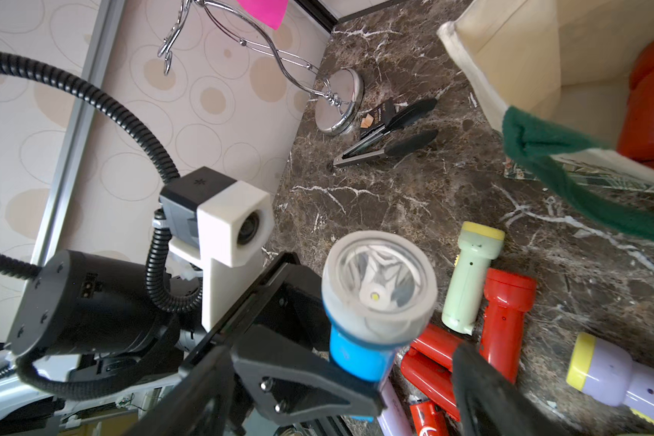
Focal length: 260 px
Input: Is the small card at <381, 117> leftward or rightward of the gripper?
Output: right
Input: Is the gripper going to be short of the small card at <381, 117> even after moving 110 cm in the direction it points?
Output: nope
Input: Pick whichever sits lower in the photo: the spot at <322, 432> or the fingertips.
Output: the spot at <322, 432>
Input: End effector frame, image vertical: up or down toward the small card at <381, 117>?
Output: up
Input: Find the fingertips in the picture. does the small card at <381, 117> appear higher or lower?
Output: higher
